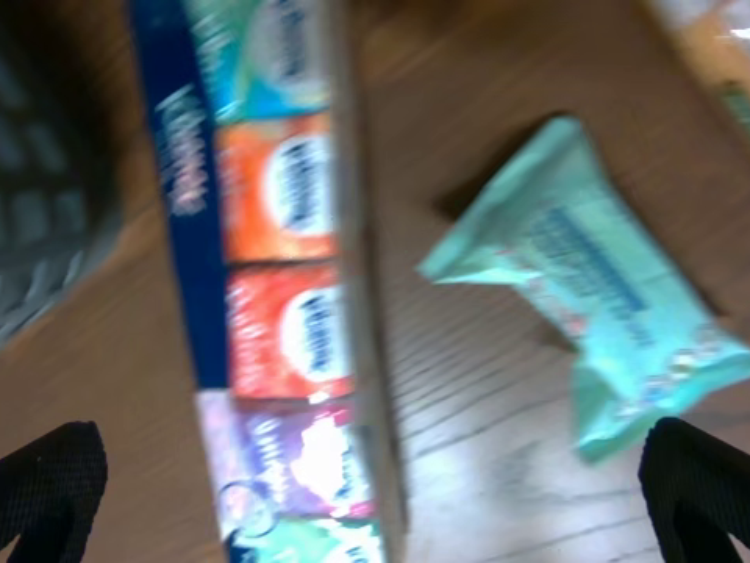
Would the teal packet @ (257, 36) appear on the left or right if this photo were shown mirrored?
right
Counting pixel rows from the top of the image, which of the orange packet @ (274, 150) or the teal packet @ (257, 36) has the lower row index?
the teal packet
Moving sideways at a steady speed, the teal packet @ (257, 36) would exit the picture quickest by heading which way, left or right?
left
